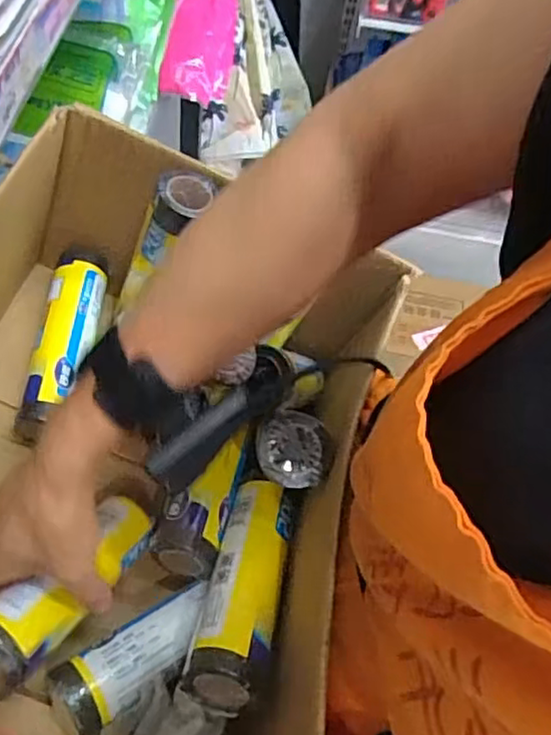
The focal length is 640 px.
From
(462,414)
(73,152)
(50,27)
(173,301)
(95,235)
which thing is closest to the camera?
(462,414)

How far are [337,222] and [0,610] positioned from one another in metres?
0.285

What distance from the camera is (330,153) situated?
10.86 inches

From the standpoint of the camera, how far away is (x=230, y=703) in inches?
15.31

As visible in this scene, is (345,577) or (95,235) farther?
(95,235)

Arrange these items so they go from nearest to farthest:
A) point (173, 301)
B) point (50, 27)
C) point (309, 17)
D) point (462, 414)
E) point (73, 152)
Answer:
point (462, 414), point (173, 301), point (50, 27), point (73, 152), point (309, 17)

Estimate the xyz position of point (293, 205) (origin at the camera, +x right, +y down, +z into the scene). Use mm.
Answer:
(5, -69, 282)

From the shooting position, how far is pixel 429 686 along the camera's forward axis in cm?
26.1

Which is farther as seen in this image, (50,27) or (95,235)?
(95,235)

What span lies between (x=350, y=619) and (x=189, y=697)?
0.114 meters

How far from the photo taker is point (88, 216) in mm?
531

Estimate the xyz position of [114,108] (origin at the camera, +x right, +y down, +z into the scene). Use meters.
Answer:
(-0.170, -0.268, 0.653)

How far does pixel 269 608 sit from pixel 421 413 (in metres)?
0.266

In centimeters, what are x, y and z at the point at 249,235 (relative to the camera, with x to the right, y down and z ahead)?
(-1.4, -5.8, 28.6)

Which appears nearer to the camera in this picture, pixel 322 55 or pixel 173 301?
pixel 173 301

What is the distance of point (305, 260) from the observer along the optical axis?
0.294 metres

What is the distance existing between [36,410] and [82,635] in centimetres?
17.1

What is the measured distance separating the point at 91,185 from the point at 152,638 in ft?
1.143

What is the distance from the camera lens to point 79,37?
0.660 m

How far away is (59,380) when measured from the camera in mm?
486

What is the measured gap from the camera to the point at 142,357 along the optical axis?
1.011 ft

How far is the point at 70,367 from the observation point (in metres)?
0.493
